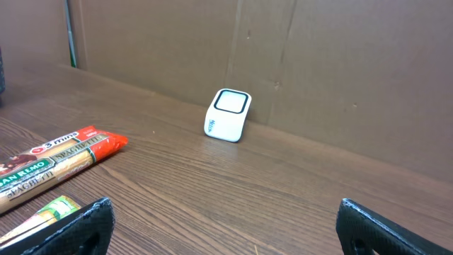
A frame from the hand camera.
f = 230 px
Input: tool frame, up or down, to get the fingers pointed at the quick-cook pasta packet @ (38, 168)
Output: Down.
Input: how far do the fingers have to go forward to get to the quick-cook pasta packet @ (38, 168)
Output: 8 in.
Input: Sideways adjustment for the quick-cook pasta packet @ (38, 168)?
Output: Left by 10 in.
